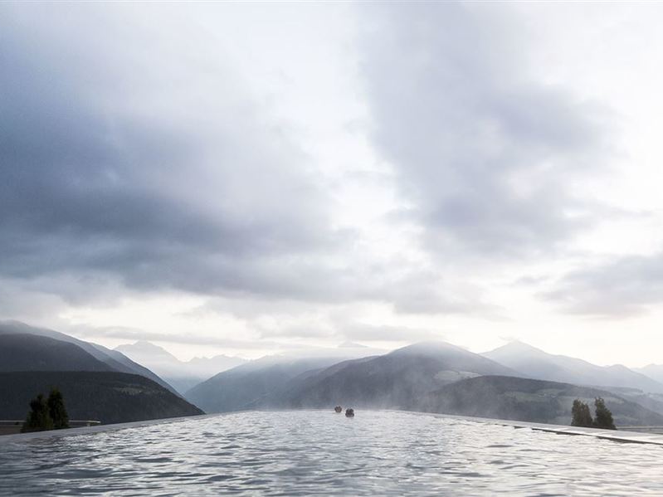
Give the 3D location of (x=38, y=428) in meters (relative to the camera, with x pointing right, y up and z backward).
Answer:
(-15.50, -9.57, -33.42)

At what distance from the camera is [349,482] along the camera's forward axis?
13.3 metres

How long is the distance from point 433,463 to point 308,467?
11.9 ft

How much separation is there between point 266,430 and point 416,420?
1647 centimetres

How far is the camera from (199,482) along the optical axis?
13538 mm

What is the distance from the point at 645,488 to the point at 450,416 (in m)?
44.4

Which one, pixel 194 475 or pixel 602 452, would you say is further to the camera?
pixel 602 452

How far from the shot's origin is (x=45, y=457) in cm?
1847

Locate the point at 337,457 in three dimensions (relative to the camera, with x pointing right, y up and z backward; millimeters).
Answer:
(183, -6453, -19182)

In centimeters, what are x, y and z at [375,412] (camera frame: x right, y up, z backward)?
(491, -1838, -6938)

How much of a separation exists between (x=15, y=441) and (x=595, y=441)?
73.9 ft

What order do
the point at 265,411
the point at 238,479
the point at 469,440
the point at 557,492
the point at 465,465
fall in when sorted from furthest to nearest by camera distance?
the point at 265,411
the point at 469,440
the point at 465,465
the point at 238,479
the point at 557,492

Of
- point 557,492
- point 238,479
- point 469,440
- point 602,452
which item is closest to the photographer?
point 557,492

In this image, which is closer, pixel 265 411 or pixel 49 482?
pixel 49 482

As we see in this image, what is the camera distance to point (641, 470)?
1478 cm

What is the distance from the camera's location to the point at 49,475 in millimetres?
14251

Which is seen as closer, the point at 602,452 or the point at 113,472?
the point at 113,472

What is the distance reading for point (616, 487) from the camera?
12055 millimetres

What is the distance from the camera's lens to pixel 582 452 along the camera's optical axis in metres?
20.2

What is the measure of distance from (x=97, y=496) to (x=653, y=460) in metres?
14.1

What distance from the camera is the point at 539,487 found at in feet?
40.4

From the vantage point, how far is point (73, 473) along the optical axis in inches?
585

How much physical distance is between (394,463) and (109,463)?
25.7 ft
